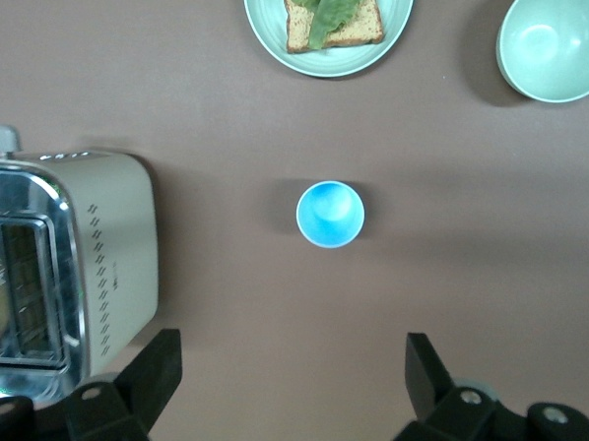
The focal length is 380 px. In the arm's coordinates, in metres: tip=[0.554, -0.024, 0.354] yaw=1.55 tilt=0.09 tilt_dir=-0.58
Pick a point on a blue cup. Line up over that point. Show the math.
Blue cup: at (329, 214)
Going straight down, the gripper lands at: (323, 211)
Gap right in the picture ≈ 0.008 m
Gap up in the picture ≈ -0.004 m
Picture right, in the arm's axes = (cos(yaw), sin(yaw)) = (cos(1.55), sin(1.55)) = (0.021, 1.000)
Picture up, in the arm's axes = (-sin(yaw), cos(yaw)) = (-1.000, 0.021)
Move = gap right × picture right + gap up × picture up = 0.008 × (0.021, 1.000) + (-0.004) × (-1.000, 0.021) = (0.004, 0.008) m
Target = tip + move = (0.554, -0.024) + (0.004, 0.008) = (0.558, -0.016) m
Length of the move = √(0.004² + 0.008²) = 0.009 m
Lined up already (within 0.02 m)? 0.009 < 0.02, so yes
